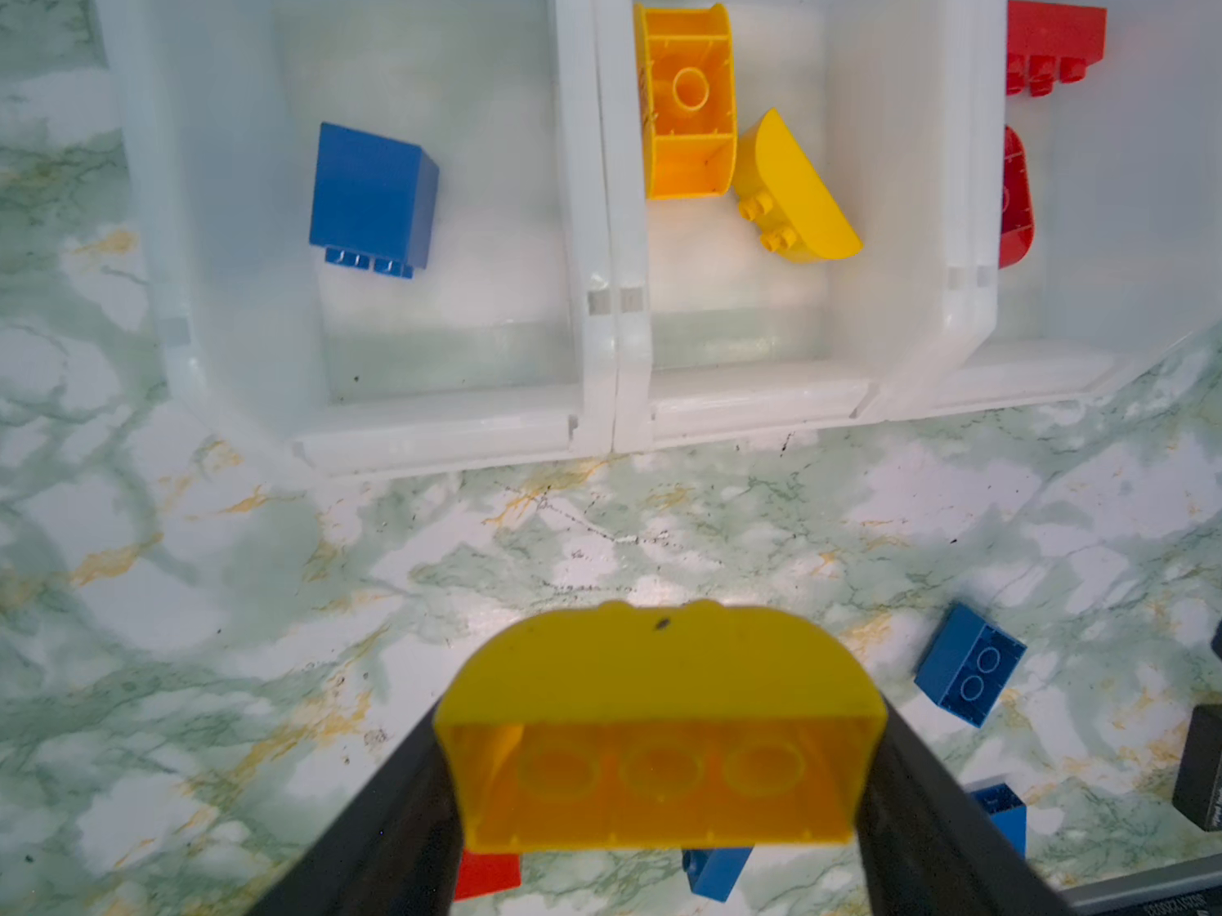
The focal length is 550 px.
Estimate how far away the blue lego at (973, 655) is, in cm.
27.2
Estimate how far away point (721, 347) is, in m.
0.253
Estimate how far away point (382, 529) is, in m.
0.238
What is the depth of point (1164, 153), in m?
0.222
